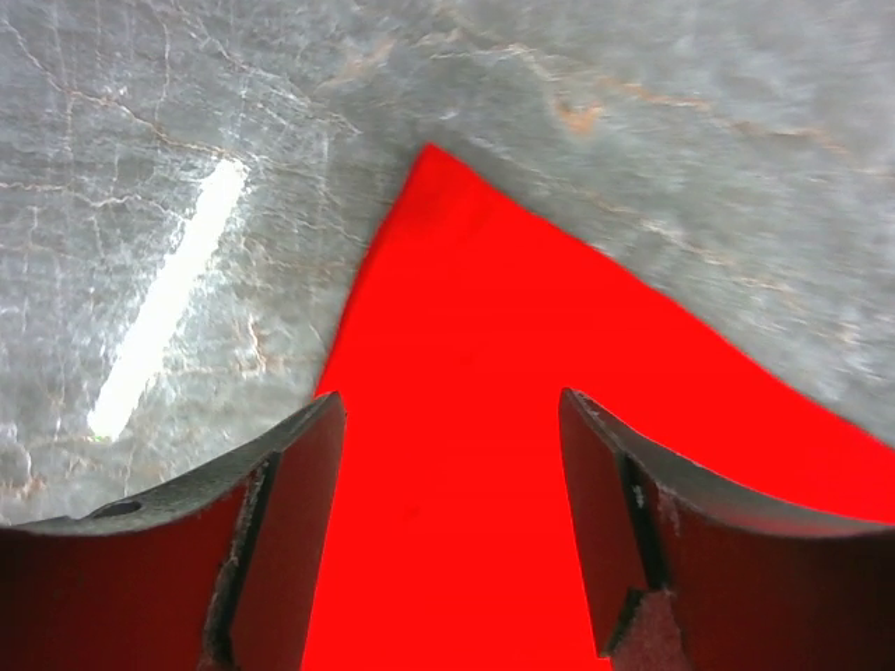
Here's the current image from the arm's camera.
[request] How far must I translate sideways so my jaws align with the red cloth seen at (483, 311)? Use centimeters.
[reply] right: 1.2
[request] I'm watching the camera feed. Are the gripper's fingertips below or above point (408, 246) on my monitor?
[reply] below
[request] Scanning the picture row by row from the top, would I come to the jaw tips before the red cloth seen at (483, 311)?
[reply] no
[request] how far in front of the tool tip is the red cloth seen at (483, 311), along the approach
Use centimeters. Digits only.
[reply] 5.9
